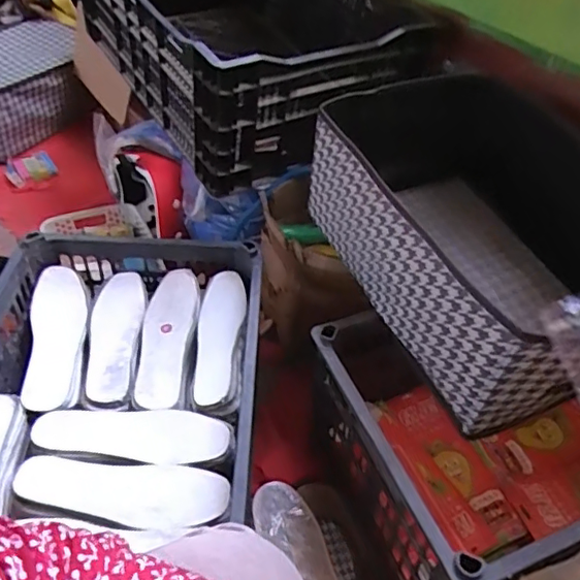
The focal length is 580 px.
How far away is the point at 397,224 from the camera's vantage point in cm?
62.8

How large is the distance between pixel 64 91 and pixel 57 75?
43 millimetres

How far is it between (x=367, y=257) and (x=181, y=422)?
0.30 meters

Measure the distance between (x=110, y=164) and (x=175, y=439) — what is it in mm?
749

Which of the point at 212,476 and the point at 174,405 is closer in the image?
the point at 212,476

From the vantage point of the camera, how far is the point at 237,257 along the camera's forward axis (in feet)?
2.73

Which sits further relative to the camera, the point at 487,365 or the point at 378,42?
the point at 378,42

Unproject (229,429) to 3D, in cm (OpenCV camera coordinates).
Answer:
(-7.1, 16.4, 68.6)

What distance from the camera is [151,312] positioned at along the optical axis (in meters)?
0.82

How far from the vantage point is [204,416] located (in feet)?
2.30

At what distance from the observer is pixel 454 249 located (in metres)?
0.83

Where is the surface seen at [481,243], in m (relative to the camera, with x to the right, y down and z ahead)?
(0.274, -0.067, 0.824)

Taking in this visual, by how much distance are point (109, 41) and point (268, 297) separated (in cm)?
64.1

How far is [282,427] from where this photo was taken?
3.080ft

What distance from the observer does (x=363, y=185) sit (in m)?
0.68

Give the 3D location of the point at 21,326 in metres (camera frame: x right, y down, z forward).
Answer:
(-0.377, 0.051, 0.822)

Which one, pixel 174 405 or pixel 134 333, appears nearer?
pixel 174 405

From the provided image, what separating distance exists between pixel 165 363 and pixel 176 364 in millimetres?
16

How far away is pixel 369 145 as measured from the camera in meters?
0.85

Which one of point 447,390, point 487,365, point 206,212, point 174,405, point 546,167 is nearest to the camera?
point 487,365

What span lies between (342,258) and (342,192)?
4.05 inches

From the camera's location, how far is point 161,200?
1141mm

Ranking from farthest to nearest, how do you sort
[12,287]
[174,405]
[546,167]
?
1. [546,167]
2. [12,287]
3. [174,405]
